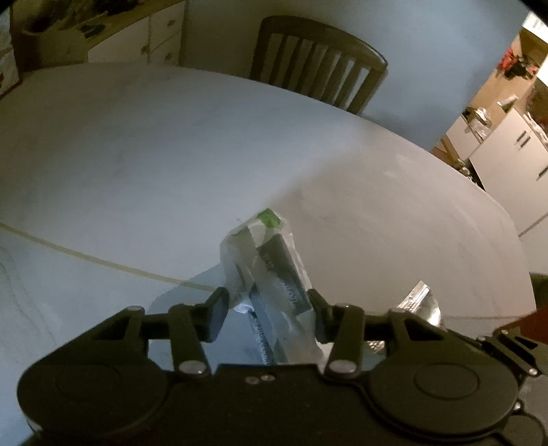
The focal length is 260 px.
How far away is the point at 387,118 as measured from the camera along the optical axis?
981 mm

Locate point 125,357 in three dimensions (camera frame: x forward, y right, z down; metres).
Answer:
(0.057, -0.041, 0.034)

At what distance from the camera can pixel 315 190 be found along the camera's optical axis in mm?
249

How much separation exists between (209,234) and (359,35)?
0.938m

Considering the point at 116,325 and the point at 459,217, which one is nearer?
the point at 116,325

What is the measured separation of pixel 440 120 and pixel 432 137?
0.108 meters

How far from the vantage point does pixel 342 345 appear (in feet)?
0.226

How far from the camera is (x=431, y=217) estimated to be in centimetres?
29.0

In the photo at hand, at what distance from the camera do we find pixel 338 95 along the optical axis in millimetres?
836

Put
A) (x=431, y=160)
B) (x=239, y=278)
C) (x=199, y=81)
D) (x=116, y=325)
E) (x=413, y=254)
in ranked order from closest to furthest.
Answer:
1. (x=116, y=325)
2. (x=239, y=278)
3. (x=413, y=254)
4. (x=199, y=81)
5. (x=431, y=160)

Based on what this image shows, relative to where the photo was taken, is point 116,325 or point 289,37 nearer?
point 116,325

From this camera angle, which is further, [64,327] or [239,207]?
[239,207]

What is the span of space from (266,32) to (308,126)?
0.584 meters

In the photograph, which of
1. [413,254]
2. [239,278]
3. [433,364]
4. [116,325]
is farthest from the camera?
[413,254]

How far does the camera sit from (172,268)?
0.175 m

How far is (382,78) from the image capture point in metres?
0.808

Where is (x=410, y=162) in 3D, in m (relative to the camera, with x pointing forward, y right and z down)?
(0.336, 0.214, -0.109)

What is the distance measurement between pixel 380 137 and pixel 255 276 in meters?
0.324

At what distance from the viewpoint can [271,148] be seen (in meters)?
0.261

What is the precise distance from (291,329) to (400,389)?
0.214 ft

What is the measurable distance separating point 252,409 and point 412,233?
27.7 centimetres

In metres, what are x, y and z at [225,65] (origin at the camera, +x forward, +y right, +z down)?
(0.833, -0.174, -0.661)

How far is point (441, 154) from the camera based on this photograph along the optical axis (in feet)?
6.576
